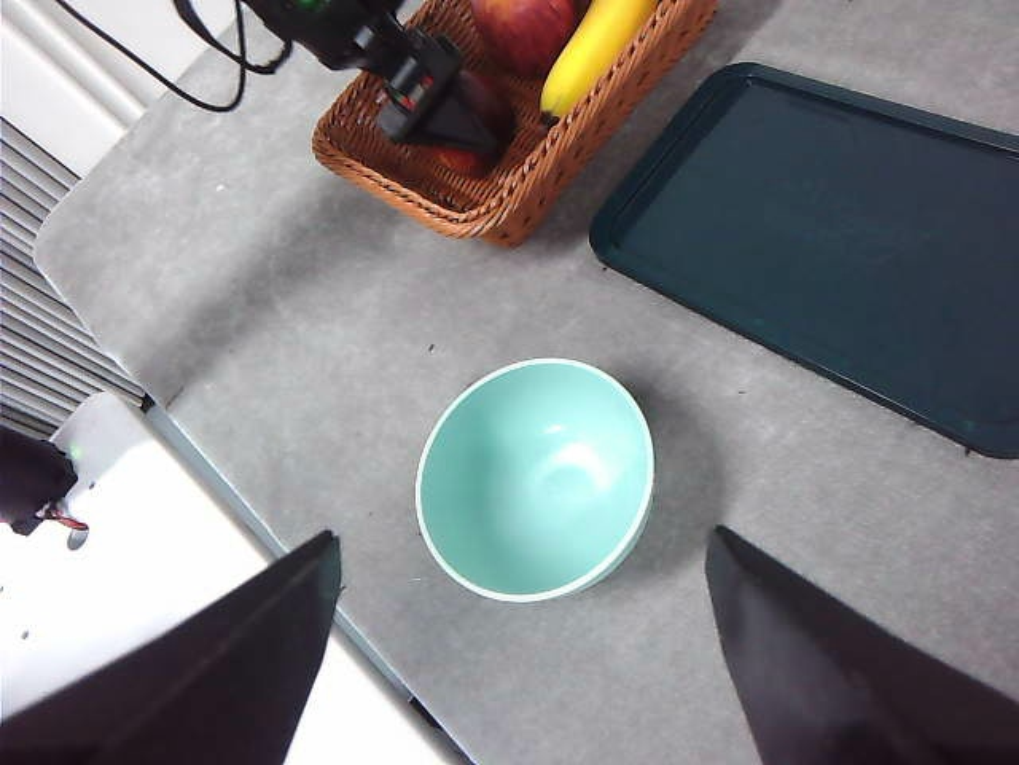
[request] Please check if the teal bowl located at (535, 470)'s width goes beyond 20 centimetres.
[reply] No
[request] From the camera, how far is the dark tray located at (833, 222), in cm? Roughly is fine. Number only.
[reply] 40
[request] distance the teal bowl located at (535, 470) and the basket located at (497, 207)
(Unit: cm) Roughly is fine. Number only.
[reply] 15
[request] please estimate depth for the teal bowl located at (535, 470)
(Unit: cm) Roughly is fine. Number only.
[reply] 39
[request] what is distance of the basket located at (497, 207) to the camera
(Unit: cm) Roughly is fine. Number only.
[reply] 42
